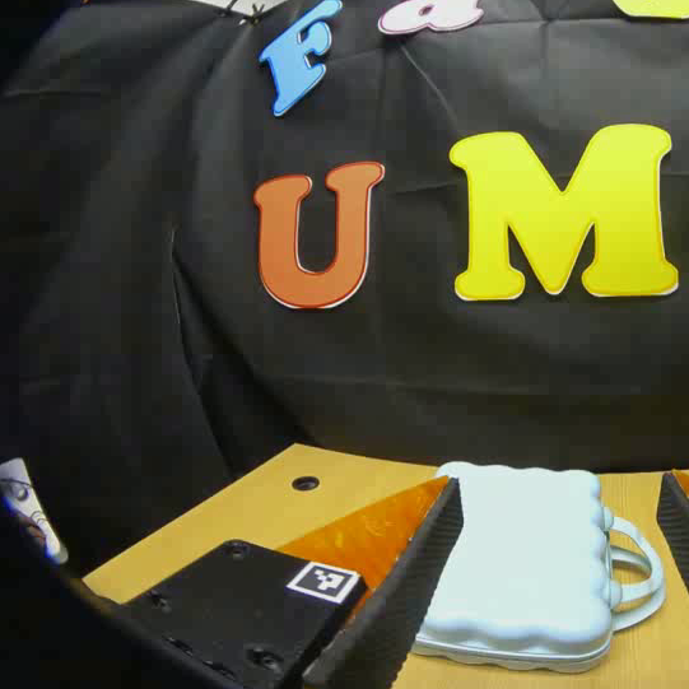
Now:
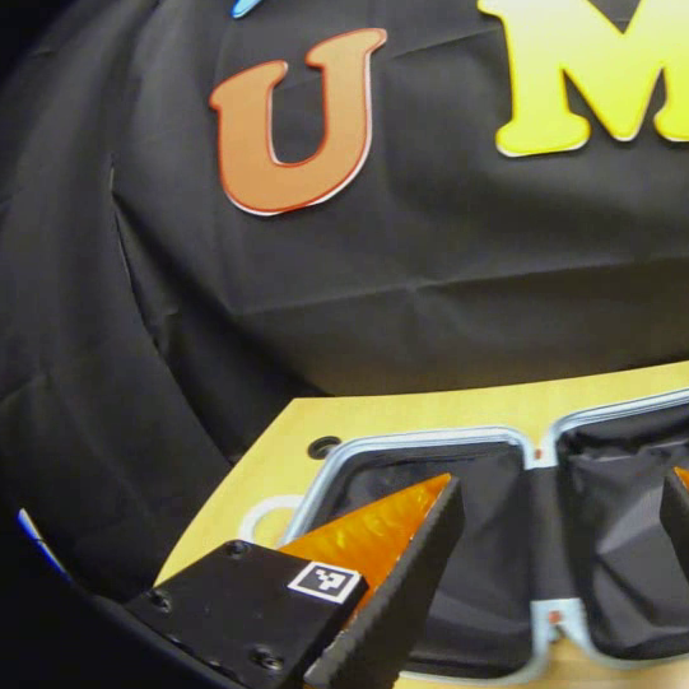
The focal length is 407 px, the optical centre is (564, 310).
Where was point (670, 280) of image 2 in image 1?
[587, 409]
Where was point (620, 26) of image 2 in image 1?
[561, 182]
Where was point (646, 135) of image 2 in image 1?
[573, 289]
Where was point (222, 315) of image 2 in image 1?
[250, 370]
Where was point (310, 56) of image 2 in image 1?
[328, 179]
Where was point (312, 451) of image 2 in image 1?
[297, 484]
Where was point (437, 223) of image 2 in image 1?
[409, 341]
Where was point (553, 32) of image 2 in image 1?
[504, 189]
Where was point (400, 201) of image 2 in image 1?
[386, 317]
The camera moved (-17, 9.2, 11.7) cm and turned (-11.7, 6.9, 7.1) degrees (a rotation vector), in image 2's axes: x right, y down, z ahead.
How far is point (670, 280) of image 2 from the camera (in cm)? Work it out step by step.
Match in image 1: (587, 409)
Lens distortion: too large to triangulate
Estimated depth ≈ 53.4 cm
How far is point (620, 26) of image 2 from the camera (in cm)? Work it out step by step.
Match in image 1: (561, 182)
Lens distortion: too large to triangulate
Estimated depth ≈ 40.3 cm
